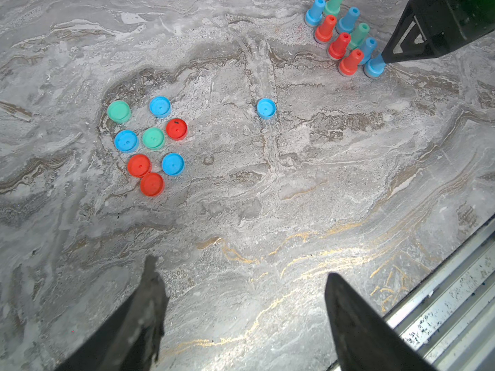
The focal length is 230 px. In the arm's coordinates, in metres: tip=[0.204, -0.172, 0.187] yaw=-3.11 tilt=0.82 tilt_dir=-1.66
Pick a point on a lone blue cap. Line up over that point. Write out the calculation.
Lone blue cap: pixel (266, 108)
Going straight down, the gripper lands at: (225, 259)
Error right in the picture ≈ 0.052 m
Error up in the picture ≈ 0.181 m
Picture right, in the arm's axes = (cos(yaw), sin(yaw)) = (cos(-3.11), sin(-3.11)) = (-1.000, -0.032)
Picture up, in the arm's axes = (-sin(yaw), cos(yaw)) = (0.032, -1.000)
Move = error right × picture right + error up × picture up = 0.052 × (-1.000, -0.032) + 0.181 × (0.032, -1.000) = (-0.046, -0.183) m
Target = tip + move = (0.204, -0.172) + (-0.046, -0.183) = (0.158, -0.355) m
Distance to move = √((-0.046)² + (-0.183)²) = 0.189 m
Lined up before moving (within 0.02 m)? 0.189 ≥ 0.02, so no
